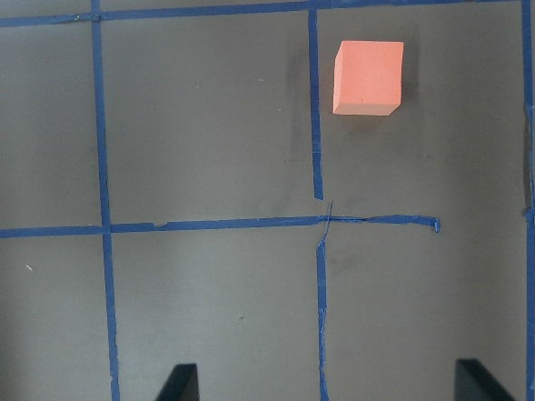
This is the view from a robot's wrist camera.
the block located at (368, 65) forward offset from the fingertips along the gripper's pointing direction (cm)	27
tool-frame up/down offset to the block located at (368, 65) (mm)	180 up
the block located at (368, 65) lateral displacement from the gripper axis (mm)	59 right
